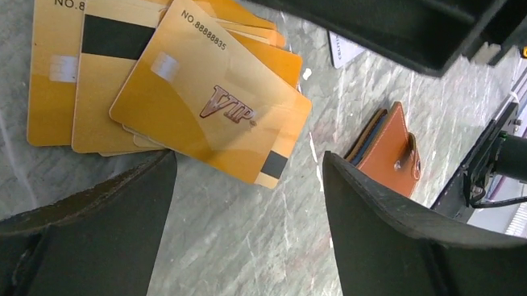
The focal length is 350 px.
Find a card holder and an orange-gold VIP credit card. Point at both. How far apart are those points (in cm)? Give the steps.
Card holder: pixel (383, 155), depth: about 26.2 cm
Orange-gold VIP credit card: pixel (202, 99), depth: about 15.1 cm
Difference in the image plane: about 12.3 cm
Depth difference = 26.2 - 15.1 = 11.1 cm
Total distance = sqrt(difference in the image plane^2 + depth difference^2) = sqrt(12.3^2 + 11.1^2) = 16.6 cm
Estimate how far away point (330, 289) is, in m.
0.285
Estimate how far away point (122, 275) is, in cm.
9.8
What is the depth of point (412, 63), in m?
0.125
